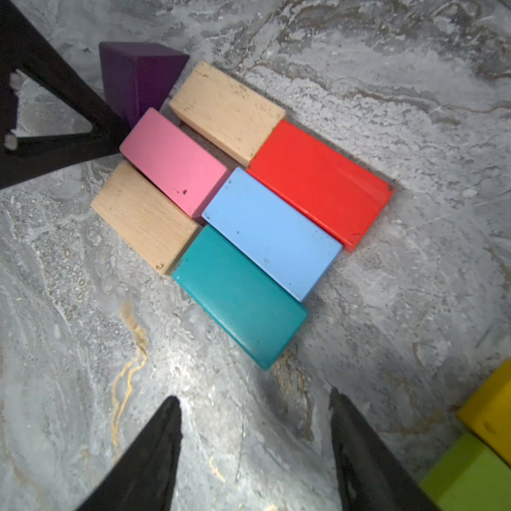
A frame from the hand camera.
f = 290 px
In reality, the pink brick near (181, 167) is 2.8 centimetres wide.
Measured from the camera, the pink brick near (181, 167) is 14.2 centimetres away.
